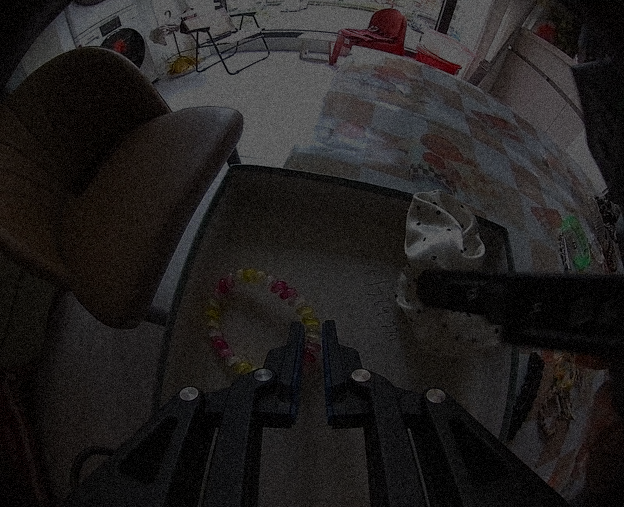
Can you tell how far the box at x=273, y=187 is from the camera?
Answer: 6.1in
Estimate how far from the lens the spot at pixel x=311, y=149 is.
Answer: 7.8in
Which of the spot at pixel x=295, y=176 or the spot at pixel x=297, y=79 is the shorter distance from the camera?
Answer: the spot at pixel x=295, y=176
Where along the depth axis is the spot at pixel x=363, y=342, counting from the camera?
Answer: 5.5in
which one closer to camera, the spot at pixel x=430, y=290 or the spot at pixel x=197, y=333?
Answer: the spot at pixel x=430, y=290
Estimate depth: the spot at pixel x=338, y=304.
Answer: 5.8in
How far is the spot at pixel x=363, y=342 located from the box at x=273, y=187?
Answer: 4.6in
